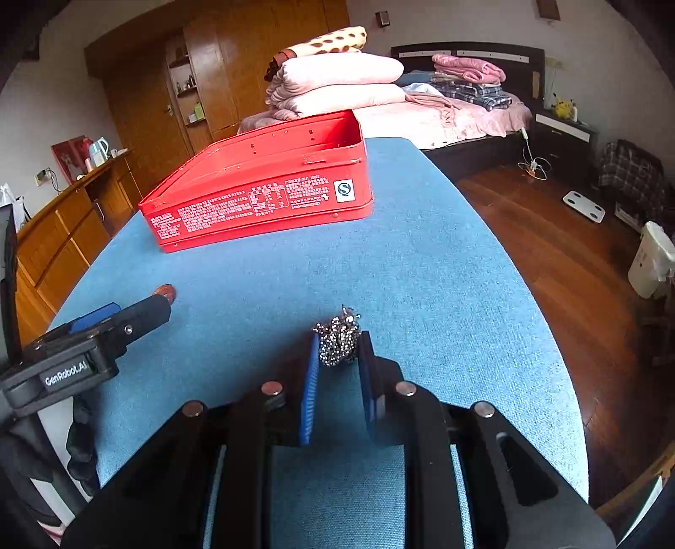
Which of the spot at (287, 231) or the spot at (260, 65) is the shorter distance from the camera? Answer in a sentence. -> Of the spot at (287, 231) and the spot at (260, 65), nearest the camera position is the spot at (287, 231).
Which of the spot at (201, 335) or the spot at (163, 131) is the shorter distance from the camera? Answer in a sentence. -> Of the spot at (201, 335) and the spot at (163, 131), nearest the camera position is the spot at (201, 335).
Which of the spot at (338, 397) or the spot at (305, 260) is the shorter distance from the camera? Answer in a sentence. -> Of the spot at (338, 397) and the spot at (305, 260), nearest the camera position is the spot at (338, 397).
How far away does the spot at (216, 183) sit from the point where this was shot? I need it in cm. Answer in a sentence. -> The photo places the spot at (216, 183) at a depth of 20.2 centimetres.
Kindly provide the distance between the spot at (163, 131) and the spot at (338, 397). I need it in cm. Answer in a sentence. -> distance from the spot at (163, 131) to the spot at (338, 397) is roughly 416.3 centimetres
Judging from the image, how far is the spot at (260, 65) from the spot at (216, 183)? I need it in cm. Answer in a sentence. -> Taking depth into account, the spot at (260, 65) and the spot at (216, 183) are 355.7 centimetres apart.
What's the 3D distance the spot at (305, 260) to the spot at (201, 335)? I need it in cm. Answer in a sentence. -> Taking depth into account, the spot at (305, 260) and the spot at (201, 335) are 9.6 centimetres apart.
